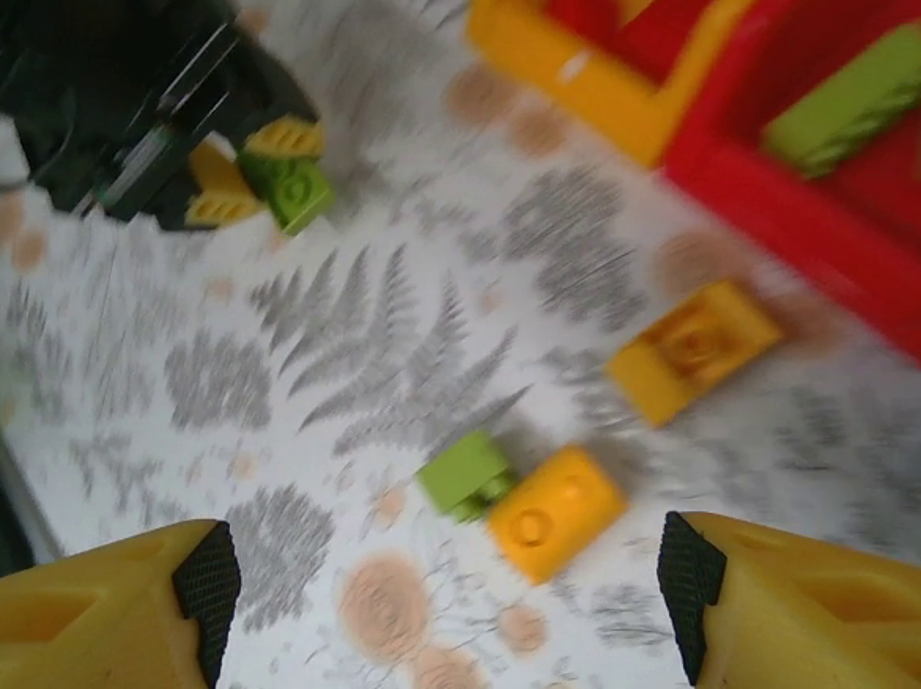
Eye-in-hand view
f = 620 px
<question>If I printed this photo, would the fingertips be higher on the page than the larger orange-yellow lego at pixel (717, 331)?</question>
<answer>no</answer>
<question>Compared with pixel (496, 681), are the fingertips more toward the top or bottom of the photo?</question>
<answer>top</answer>
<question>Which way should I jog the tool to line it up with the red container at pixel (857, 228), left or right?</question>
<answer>right</answer>
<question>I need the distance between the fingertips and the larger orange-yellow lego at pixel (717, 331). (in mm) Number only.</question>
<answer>176</answer>
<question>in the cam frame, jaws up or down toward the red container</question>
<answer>up</answer>
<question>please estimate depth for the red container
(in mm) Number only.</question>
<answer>203</answer>
